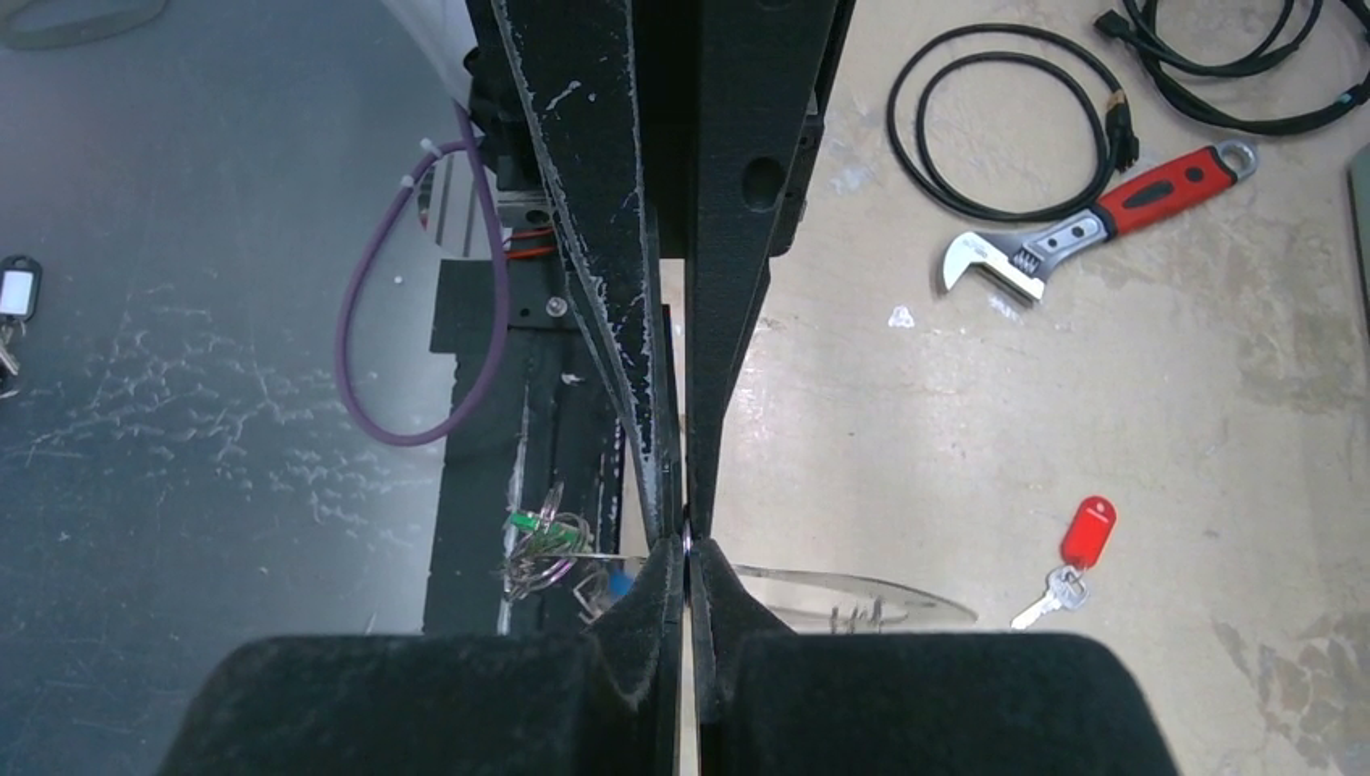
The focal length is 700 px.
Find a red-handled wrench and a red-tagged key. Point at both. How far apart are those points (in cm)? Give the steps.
Red-handled wrench: pixel (1020, 257), depth ~ 47.3 cm
Red-tagged key: pixel (1096, 516), depth ~ 43.7 cm
Gap in the image plane ~ 17.2 cm
Depth gap = 47.3 - 43.7 = 3.6 cm
Straight-line distance = sqrt(gap in the image plane**2 + depth gap**2) = sqrt(17.2**2 + 3.6**2) = 17.6 cm
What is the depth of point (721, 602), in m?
0.099
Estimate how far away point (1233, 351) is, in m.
0.469
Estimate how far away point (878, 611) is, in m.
0.425
